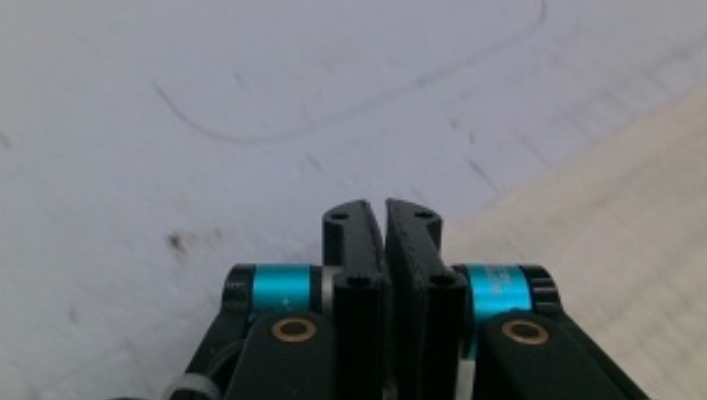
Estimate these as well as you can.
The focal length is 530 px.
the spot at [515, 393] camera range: 6.1cm
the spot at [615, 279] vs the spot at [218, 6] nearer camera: the spot at [615, 279]
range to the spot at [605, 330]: 12.6cm
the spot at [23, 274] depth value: 11.6cm
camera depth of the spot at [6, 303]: 11.1cm
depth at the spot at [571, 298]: 13.0cm
